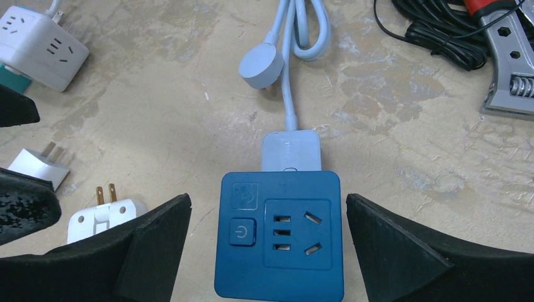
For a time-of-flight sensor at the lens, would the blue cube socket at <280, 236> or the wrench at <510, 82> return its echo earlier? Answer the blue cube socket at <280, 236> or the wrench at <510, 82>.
the blue cube socket
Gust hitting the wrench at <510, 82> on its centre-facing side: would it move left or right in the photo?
right
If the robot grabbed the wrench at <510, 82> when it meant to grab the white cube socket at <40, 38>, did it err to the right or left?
right
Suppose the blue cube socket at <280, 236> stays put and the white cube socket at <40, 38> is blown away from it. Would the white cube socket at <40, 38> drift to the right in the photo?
no
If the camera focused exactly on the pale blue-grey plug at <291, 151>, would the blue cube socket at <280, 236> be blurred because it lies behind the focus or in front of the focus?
in front of the focus
